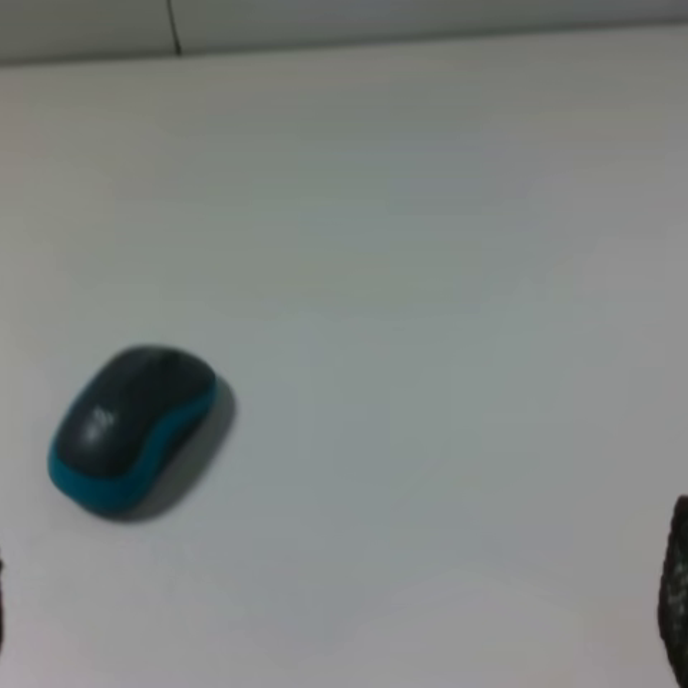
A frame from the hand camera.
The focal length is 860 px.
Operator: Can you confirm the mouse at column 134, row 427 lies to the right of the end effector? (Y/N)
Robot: N.
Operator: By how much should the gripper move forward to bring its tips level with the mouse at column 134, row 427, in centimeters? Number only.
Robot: 25.9
